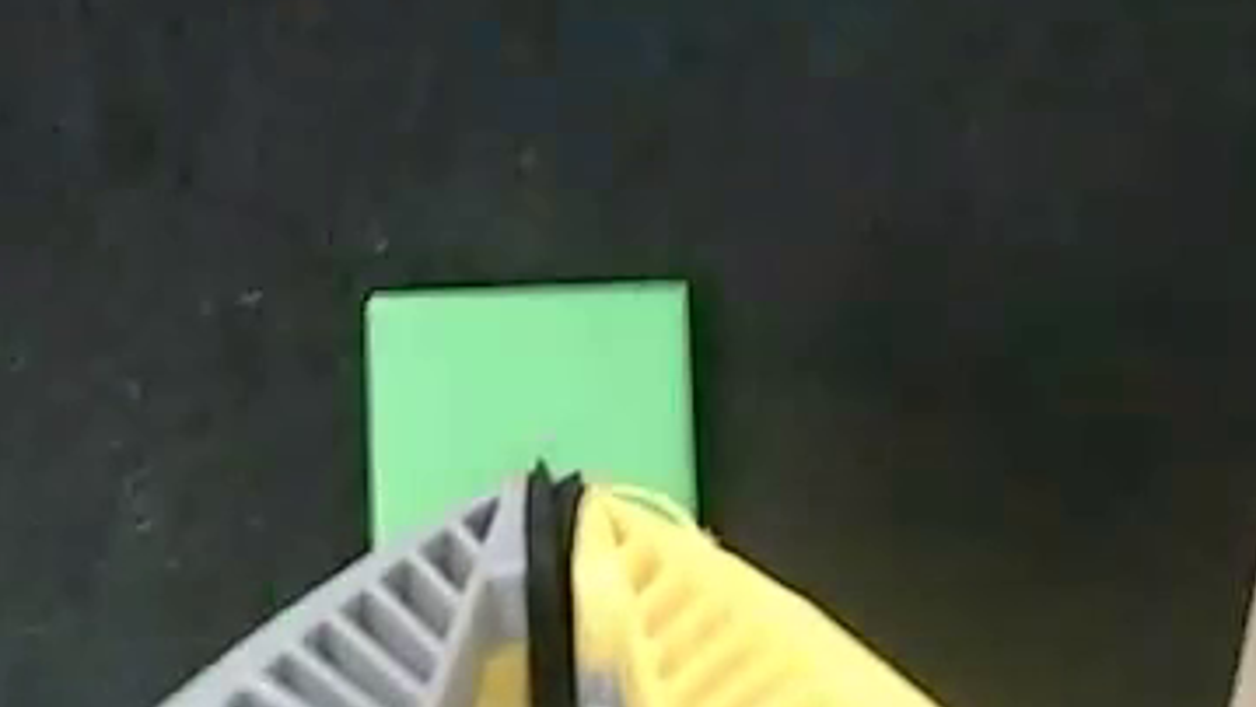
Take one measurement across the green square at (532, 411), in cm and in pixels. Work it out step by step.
True span ~ 3.5 cm
Endpoints: (364, 417), (689, 406)
Apparent span = sqrt((689 - 364)**2 + (417 - 406)**2) = 325 px
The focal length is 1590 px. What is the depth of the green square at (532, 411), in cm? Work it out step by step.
Distance = focal length * true span / apparent span = 1590 * 3.5 / 325 = 17.1 cm
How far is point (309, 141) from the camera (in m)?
0.18
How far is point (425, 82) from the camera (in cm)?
18.3
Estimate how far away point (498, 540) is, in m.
0.12
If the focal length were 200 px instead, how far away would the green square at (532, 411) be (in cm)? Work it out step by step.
Distance = focal length * true span / apparent span = 200 * 3.5 / 325 = 2.2 cm
